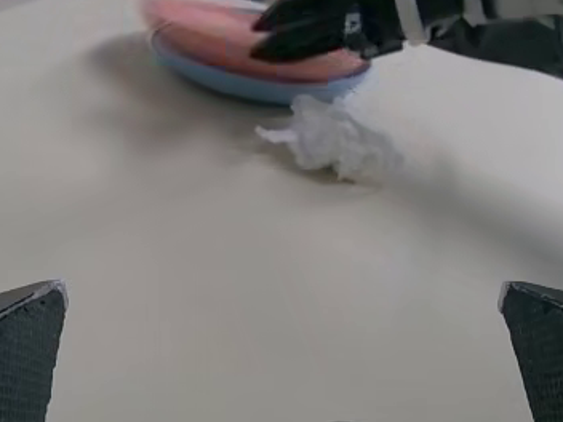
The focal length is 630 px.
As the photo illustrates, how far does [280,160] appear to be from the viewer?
419 mm

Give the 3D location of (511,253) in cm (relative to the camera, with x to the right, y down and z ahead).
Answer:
(13.2, 2.5, 37.6)

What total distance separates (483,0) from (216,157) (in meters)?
0.183

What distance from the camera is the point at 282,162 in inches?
16.45

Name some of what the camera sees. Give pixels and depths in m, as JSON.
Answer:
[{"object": "light-blue plate", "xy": [224, 79], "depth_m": 0.452}]

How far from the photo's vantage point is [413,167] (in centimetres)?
44.5

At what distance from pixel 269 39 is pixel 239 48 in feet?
0.083

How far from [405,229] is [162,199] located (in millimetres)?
143

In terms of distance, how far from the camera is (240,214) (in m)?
0.360

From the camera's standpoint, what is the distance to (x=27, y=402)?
81mm

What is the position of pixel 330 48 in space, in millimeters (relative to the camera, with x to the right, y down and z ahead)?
(32, -109, 435)

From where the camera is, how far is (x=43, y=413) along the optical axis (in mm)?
88

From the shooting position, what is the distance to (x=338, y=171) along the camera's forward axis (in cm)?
40.4

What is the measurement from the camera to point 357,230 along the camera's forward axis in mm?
368

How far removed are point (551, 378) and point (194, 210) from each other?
283 mm
